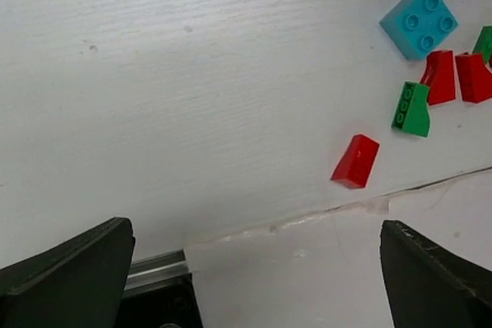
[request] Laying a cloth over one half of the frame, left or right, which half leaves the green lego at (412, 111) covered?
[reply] Right.
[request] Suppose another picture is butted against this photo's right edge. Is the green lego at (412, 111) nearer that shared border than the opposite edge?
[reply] Yes.
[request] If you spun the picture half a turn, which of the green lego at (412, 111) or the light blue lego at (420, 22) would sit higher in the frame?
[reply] The green lego.
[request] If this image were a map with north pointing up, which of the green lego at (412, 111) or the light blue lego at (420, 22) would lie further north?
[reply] The light blue lego.
